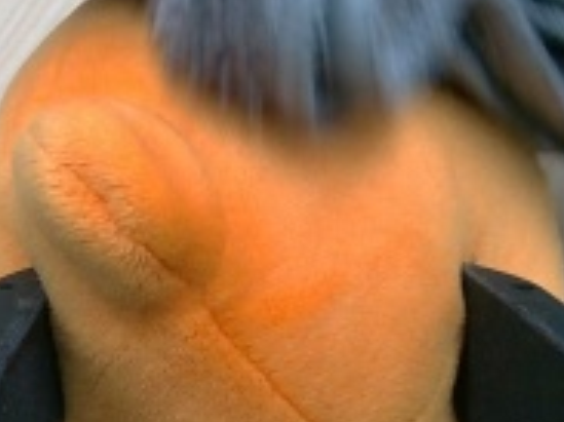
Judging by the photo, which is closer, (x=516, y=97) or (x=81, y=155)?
(x=81, y=155)

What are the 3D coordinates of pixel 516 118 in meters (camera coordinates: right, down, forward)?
(0.038, -0.015, 0.117)

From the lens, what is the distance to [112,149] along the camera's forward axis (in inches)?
3.09

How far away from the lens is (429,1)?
0.097 meters

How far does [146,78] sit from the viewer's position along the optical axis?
88mm

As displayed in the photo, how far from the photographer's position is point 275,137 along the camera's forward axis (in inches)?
3.42

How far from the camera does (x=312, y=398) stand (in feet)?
0.262

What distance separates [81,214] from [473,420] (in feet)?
0.186

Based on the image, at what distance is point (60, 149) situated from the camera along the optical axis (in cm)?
7.8

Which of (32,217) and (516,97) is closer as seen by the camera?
(32,217)

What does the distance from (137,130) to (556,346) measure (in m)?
0.053

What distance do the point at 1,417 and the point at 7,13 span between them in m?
0.296

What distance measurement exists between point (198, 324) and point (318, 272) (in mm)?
16

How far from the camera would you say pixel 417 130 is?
0.095 meters

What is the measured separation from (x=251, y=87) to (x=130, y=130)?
16 mm

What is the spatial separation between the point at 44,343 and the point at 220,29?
0.045m

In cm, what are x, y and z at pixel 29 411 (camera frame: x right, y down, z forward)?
(-3.0, 2.3, 7.4)

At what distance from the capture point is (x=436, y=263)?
0.296 ft

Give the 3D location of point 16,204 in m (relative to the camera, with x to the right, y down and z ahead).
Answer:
(-0.035, -0.001, 0.084)

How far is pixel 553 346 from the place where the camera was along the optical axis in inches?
2.98
